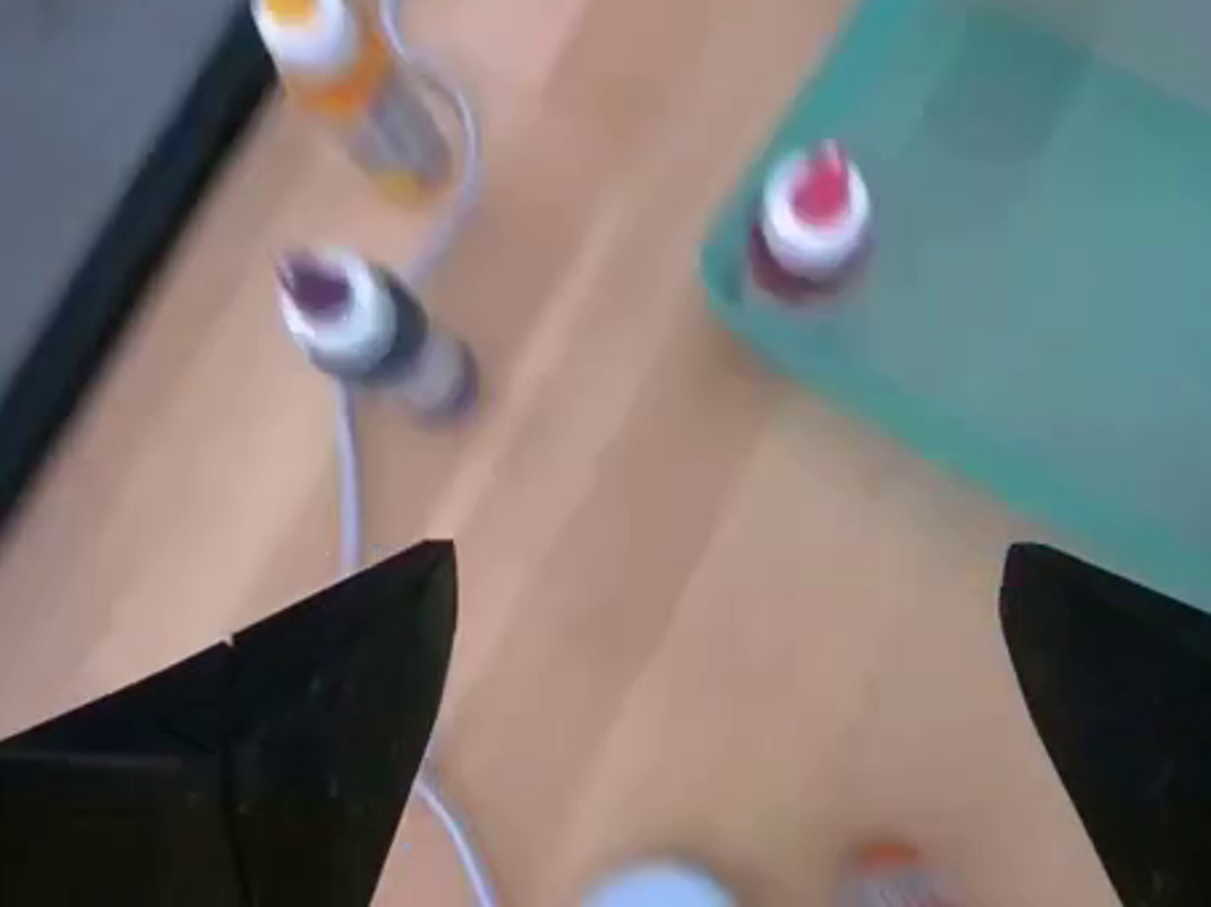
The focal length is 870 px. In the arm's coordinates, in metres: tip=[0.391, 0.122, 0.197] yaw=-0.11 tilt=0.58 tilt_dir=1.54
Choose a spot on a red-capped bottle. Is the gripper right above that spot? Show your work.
Red-capped bottle: pixel (812, 241)
Spot straight below the gripper: (692, 622)
Error right in the picture ≈ 0.032 m
Error up in the picture ≈ 0.095 m
Picture right, in the arm's axes = (cos(yaw), sin(yaw)) = (cos(-0.11), sin(-0.11)) = (0.994, -0.110)
Picture up, in the arm's axes = (-sin(yaw), cos(yaw)) = (0.110, 0.994)
Move = error right × picture right + error up × picture up = 0.032 × (0.994, -0.110) + 0.095 × (0.110, 0.994) = (0.042, 0.091) m
Target = tip + move = (0.391, 0.122) + (0.042, 0.091) = (0.433, 0.213) m
Distance to move = √(0.042² + 0.091²) = 0.100 m
Lined up (within 0.02 m)? 0.100 ≥ 0.02, so no
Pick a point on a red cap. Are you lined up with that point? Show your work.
Red cap: pixel (822, 188)
Spot straight below the gripper: (692, 622)
Error right in the picture ≈ 0.034 m
Error up in the picture ≈ 0.107 m
Picture right, in the arm's axes = (cos(yaw), sin(yaw)) = (cos(-0.11), sin(-0.11)) = (0.994, -0.110)
Picture up, in the arm's axes = (-sin(yaw), cos(yaw)) = (0.110, 0.994)
Move = error right × picture right + error up × picture up = 0.034 × (0.994, -0.110) + 0.107 × (0.110, 0.994) = (0.046, 0.103) m
Target = tip + move = (0.391, 0.122) + (0.046, 0.103) = (0.437, 0.225) m
Distance to move = √(0.046² + 0.103²) = 0.113 m
Lined up (within 0.02 m)? 0.113 ≥ 0.02, so no
